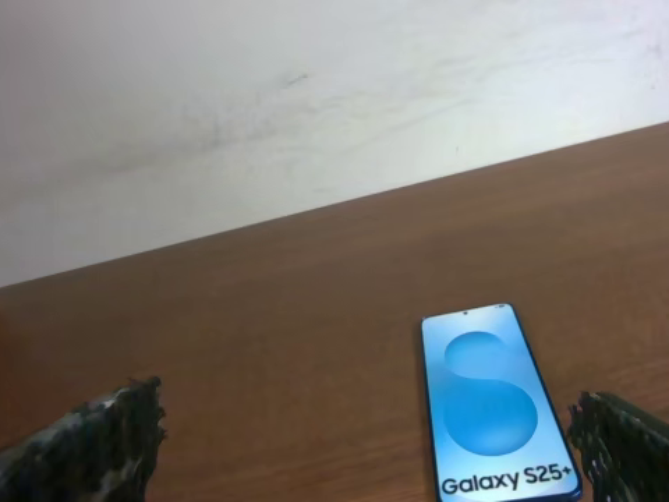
Query: What's the distance to the point at (173, 371) from the camera position?
Result: Approximately 41.3 centimeters.
Query: Distance of the point at (184, 254) relative to the point at (176, 81)?
Result: Around 21.9 centimeters, point to point.
Query: Camera-to-point at (176, 81) range?
Result: It's roughly 56.2 centimeters from the lens.
Query: Depth estimate for the point at (276, 155), please.
Result: I'd say 60.4 centimeters.
Query: If you stretched a string from the point at (94, 101) straight to the point at (201, 127), how long would it be?
Result: Around 12.8 centimeters, point to point.
Query: Quick one: depth of the point at (184, 254)?
Result: The depth is 62.8 centimeters.
Query: what depth is the point at (94, 101) at
Result: Roughly 57.7 centimeters.
Query: Judging from the image, how far is the point at (173, 371) from the point at (276, 155)?
Result: ~30.8 centimeters
